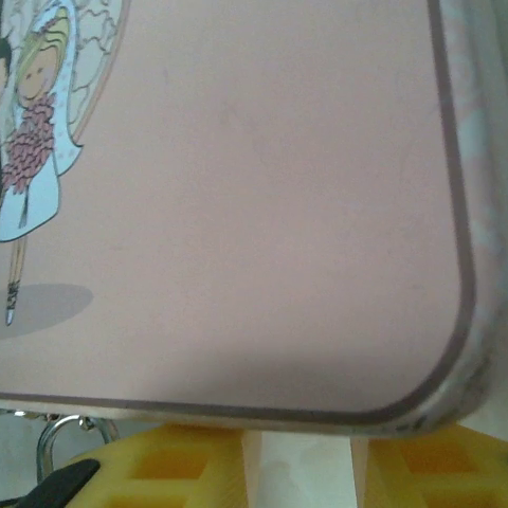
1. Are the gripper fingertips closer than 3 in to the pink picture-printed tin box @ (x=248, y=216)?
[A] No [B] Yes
[B] Yes
